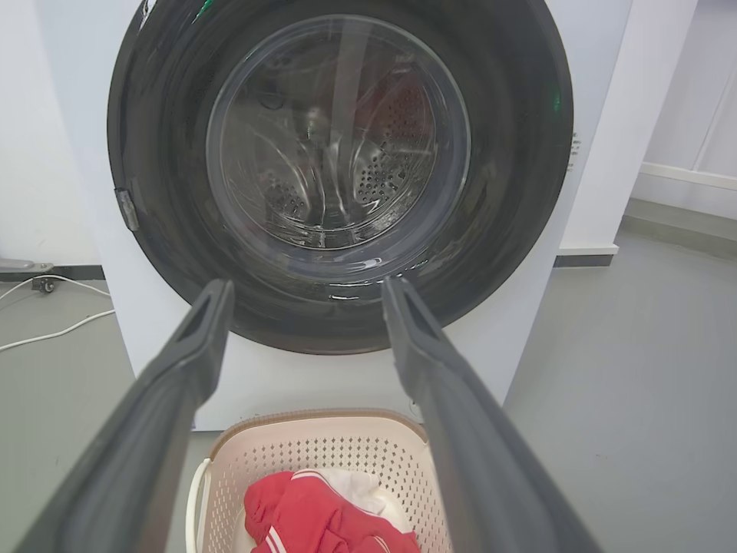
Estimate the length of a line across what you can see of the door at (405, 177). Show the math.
Real size ≈ 49.0 cm
Opposite edges: (113, 177), (563, 177)
Apparent size = 563 - 113 = 450 px
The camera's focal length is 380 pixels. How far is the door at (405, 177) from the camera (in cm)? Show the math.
Depth = focal length * real size / apparent size = 380 * 49.0 / 450 = 41.4 cm
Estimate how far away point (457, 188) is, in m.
0.453
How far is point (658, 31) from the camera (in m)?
0.884
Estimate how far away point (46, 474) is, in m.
0.611
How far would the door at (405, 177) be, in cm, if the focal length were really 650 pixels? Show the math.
Depth = focal length * real size / apparent size = 650 * 49.0 / 450 = 70.8 cm
